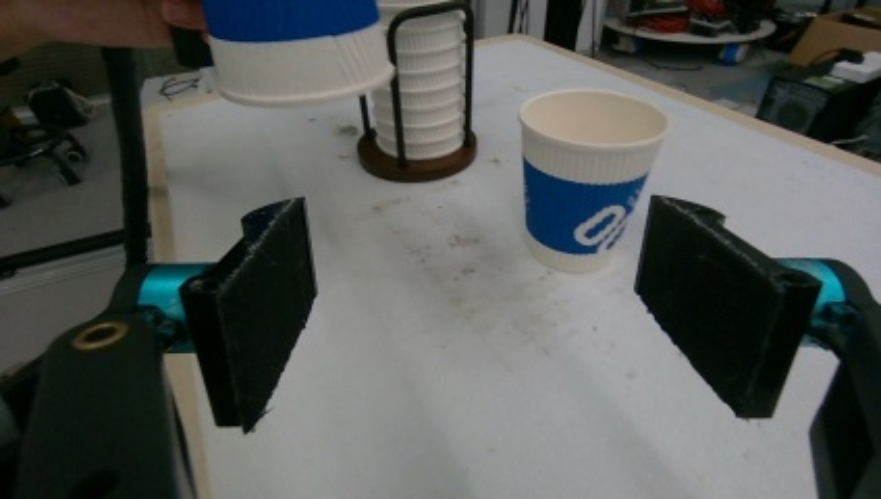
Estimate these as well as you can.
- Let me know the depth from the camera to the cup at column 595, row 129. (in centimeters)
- approximately 28.3 cm
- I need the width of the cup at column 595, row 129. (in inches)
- approximately 2.5 in
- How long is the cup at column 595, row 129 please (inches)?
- approximately 4.3 in
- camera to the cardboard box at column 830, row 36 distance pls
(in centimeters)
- approximately 216.3 cm
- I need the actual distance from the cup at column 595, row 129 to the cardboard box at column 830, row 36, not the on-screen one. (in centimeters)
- approximately 275.6 cm
